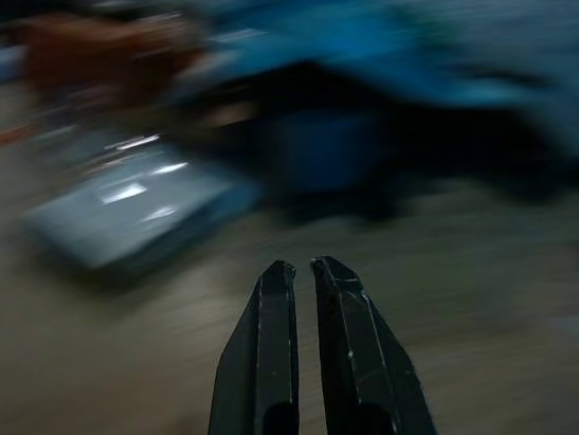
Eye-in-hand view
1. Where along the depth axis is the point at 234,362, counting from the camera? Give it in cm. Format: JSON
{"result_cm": 7.3}
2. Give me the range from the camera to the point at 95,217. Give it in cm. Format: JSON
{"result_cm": 21.3}
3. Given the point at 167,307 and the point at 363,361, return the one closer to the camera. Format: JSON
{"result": "point at 363,361"}
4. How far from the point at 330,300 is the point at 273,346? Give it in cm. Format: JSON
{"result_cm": 2.0}
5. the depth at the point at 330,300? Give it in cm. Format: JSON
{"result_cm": 9.0}
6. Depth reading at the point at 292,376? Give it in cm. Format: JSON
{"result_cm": 6.9}
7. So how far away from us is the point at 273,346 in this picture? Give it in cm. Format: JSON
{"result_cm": 7.3}
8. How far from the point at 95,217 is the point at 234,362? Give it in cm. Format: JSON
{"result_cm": 16.6}
